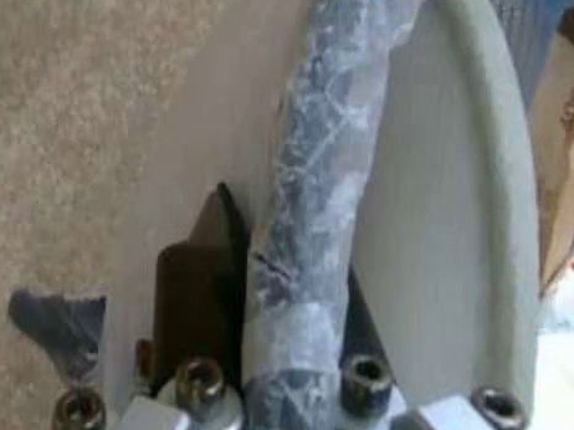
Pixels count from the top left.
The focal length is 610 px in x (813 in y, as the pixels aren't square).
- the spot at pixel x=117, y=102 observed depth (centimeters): 47
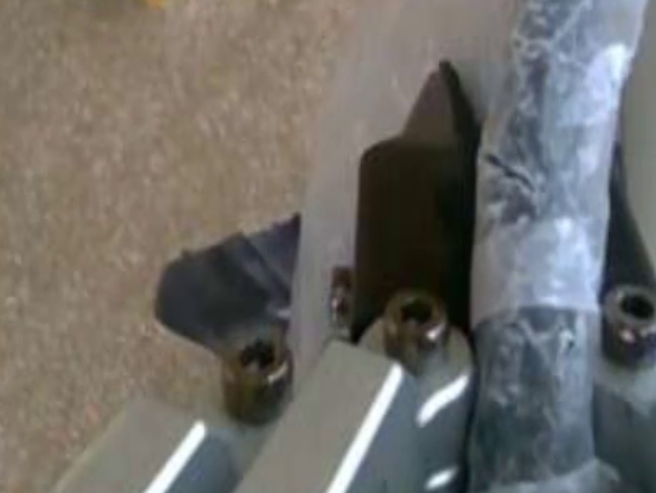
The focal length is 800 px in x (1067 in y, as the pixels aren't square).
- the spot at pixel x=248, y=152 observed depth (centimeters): 45
